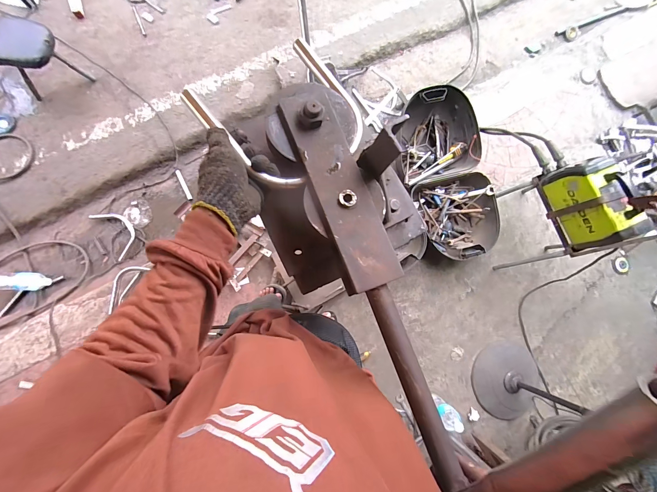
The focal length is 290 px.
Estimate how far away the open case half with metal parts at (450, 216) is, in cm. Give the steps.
Endpoints: (447, 177), (472, 257)
Physical size ≈ 40.4 cm
Apparent size = sqrt((472 - 447)^2 + (257 - 177)^2) = 84 px
Distance from the camera = focal length * physical size / apparent size = 290 * 40.4 / 84 = 139.5 cm
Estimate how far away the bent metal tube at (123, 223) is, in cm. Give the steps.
Endpoints: (90, 214), (120, 262)
Physical size ≈ 27.2 cm
Apparent size = sqrt((120 - 90)^2 + (262 - 214)^2) = 57 px
Distance from the camera = focal length * physical size / apparent size = 290 * 27.2 / 57 = 138.4 cm
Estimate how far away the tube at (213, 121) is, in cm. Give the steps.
Endpoints: (181, 93), (363, 132)
Physical size ≈ 26.9 cm
Apparent size = sqrt((363 - 181)^2 + (132 - 93)^2) = 186 px
Distance from the camera = focal length * physical size / apparent size = 290 * 26.9 / 186 = 41.9 cm
